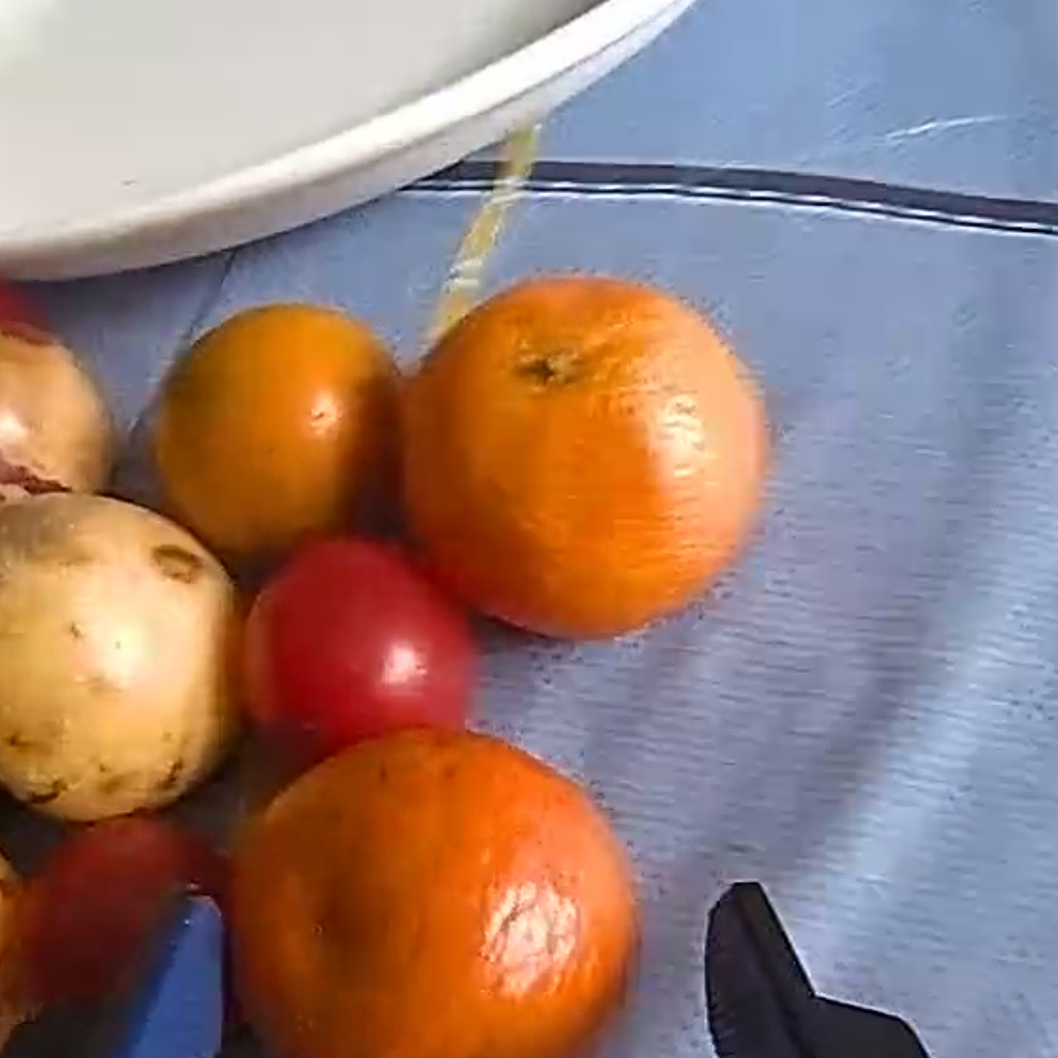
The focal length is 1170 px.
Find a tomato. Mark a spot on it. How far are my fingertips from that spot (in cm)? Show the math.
Where the fingertips would meet: pixel (481, 938), depth ≈ 12.9 cm
Tomato: pixel (352, 637), depth ≈ 14.0 cm
Ahead = object depth - fingertip depth = 14.0 - 12.9 = 1.1 cm
Right of the fingertips ≈ -1.6 cm
Down from the fingertips ≈ -3.4 cm
Total distance = √(ahead² + right² + down²) = √(1.1² + (-1.6)² + (-3.4)²) = 3.9 cm
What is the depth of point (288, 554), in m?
0.158
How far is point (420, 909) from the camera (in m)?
0.110
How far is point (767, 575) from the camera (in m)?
0.159
